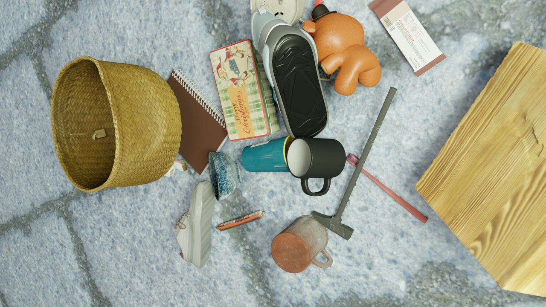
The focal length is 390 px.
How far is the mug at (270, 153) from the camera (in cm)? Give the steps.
Edge pixels: (241, 153), (286, 153)
Actual span ≈ 9.7 cm
Span in pixels = 286 - 241 = 45 px
Distance from the camera = focal length · actual span / span in pixels = 390 · 9.7 / 45 = 84.1 cm
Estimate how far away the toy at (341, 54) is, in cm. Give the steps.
Edge pixels: (315, 5), (355, 90)
Actual span ≈ 16.9 cm
Span in pixels = √((355 - 315)² + (90 - 5)²) = 94 px
Distance from the camera = focal length · actual span / span in pixels = 390 · 16.9 / 94 = 70.1 cm
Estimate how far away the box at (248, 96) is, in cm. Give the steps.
Edge pixels: (233, 43), (255, 138)
Actual span ≈ 20.9 cm
Span in pixels = √((255 - 233)² + (138 - 43)²) = 98 px
Distance from the camera = focal length · actual span / span in pixels = 390 · 20.9 / 98 = 83.2 cm
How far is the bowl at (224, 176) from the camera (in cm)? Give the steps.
Edge pixels: (216, 151), (224, 198)
Actual span ≈ 11.0 cm
Span in pixels = √((224 - 216)² + (198 - 151)²) = 48 px
Distance from the camera = focal length · actual span / span in pixels = 390 · 11.0 / 48 = 89.4 cm
